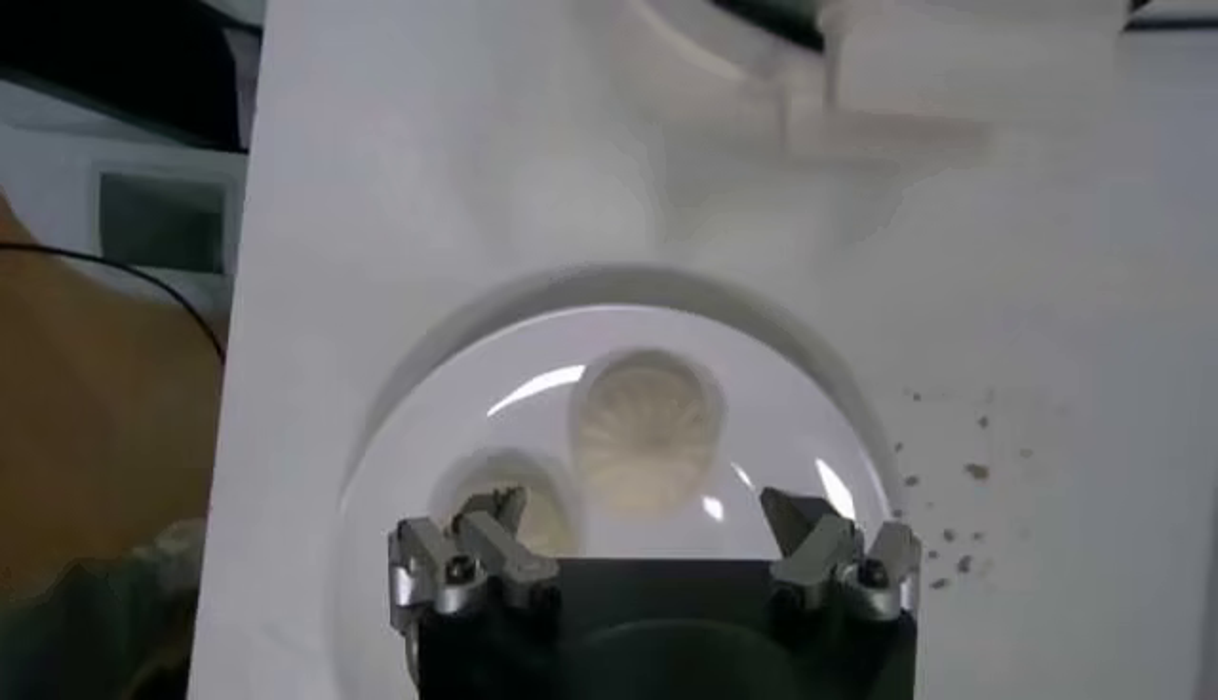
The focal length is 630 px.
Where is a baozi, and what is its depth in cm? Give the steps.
Position in the image: (648, 428)
Opposite edges: (629, 514), (657, 351)
Size in pixels = sqrt((657 - 629)^2 + (514 - 351)^2) = 165 px
Actual size ≈ 9.5 cm
Distance from the camera = focal length * actual size / size in pixels = 630 * 9.5 / 165 = 36.3 cm
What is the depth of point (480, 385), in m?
0.33
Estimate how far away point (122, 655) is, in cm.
88.4
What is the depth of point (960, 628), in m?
0.37
